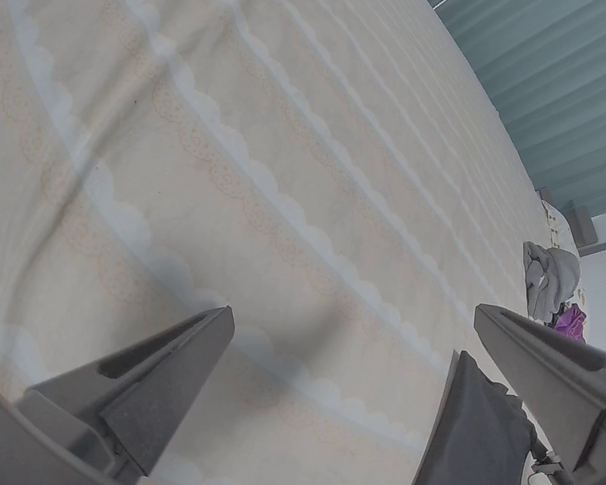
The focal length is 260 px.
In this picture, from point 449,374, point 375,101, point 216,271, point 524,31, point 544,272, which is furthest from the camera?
point 524,31

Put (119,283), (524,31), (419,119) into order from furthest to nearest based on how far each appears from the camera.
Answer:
(524,31) > (419,119) > (119,283)

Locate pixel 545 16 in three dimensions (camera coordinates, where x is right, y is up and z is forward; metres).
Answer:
(1.125, 1.024, 0.596)

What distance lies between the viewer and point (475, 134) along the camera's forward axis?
0.48 m

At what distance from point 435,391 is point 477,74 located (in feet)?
5.00

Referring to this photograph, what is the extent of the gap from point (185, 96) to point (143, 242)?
9.0 cm

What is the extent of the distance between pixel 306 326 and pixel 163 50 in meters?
0.20

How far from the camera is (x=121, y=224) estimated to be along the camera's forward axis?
0.12m

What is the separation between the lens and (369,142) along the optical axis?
23.7 centimetres

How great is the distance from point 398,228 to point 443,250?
84 millimetres

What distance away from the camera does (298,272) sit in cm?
16.8

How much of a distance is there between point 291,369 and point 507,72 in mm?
1598

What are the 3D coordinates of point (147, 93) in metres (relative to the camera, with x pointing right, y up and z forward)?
(-0.094, 0.079, 0.128)

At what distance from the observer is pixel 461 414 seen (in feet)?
0.70

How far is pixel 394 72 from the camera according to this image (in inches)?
12.15

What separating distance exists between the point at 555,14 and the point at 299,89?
4.968 ft

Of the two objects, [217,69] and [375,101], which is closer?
[217,69]

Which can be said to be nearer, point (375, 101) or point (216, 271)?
point (216, 271)

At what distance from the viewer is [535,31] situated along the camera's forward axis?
0.68 m

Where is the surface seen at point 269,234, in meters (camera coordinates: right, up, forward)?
(-0.021, 0.005, 0.162)

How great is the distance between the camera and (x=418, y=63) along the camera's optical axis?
1.246 ft

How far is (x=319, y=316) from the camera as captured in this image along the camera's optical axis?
0.558 ft

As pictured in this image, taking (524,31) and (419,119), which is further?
(524,31)
